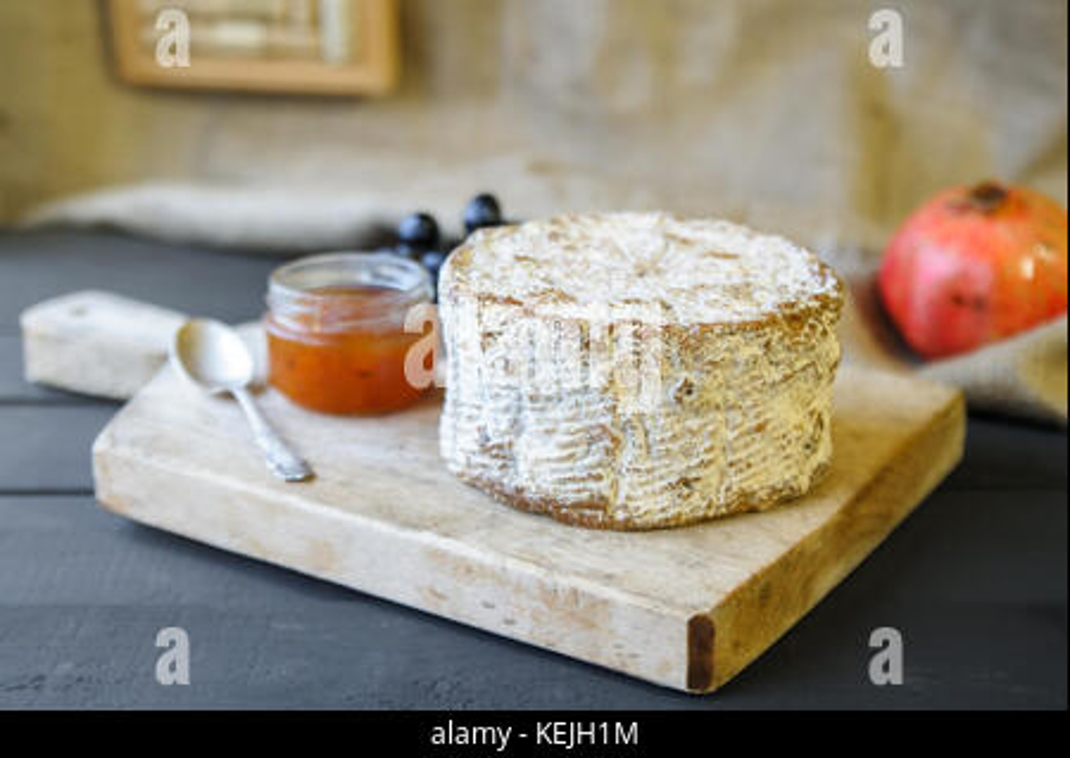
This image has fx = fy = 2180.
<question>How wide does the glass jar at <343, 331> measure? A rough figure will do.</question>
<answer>6 centimeters.</answer>
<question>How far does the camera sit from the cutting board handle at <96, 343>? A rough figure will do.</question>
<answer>91 centimeters.</answer>
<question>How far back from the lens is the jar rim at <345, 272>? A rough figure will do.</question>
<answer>89 centimeters.</answer>
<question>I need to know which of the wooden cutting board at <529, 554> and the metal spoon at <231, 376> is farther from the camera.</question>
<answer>The metal spoon.</answer>
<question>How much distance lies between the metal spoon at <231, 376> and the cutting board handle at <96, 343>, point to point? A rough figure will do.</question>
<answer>8 centimeters.</answer>
